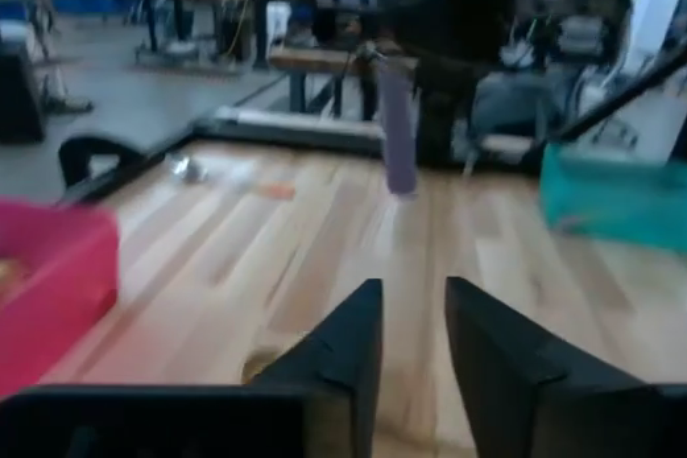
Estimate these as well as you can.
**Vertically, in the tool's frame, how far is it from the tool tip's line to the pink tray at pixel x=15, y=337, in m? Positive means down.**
0.084

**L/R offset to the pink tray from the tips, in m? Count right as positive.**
-0.214

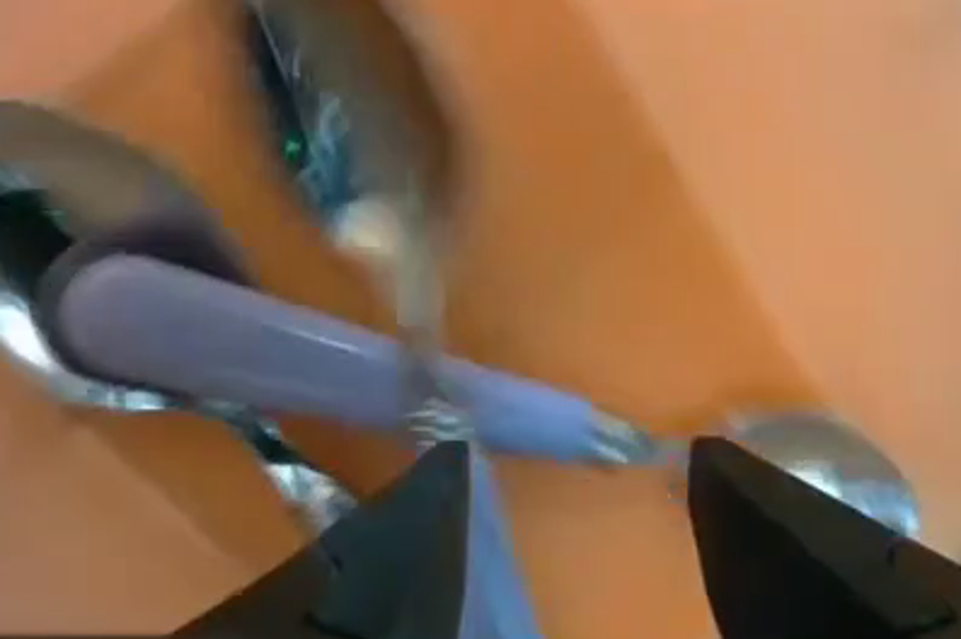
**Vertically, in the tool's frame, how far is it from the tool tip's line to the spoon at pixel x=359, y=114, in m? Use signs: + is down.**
-0.047

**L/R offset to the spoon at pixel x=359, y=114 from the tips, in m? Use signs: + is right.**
-0.034

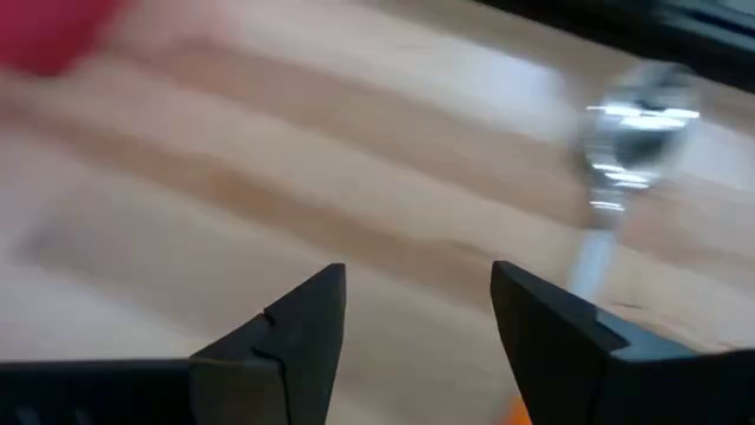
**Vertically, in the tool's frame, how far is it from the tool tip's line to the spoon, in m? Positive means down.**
-0.038

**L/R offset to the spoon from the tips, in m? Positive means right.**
0.107

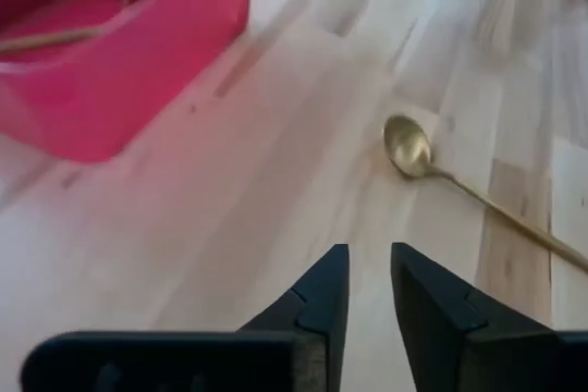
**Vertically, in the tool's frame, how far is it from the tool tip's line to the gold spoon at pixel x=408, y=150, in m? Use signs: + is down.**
-0.010

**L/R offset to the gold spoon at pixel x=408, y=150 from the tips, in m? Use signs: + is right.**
0.030

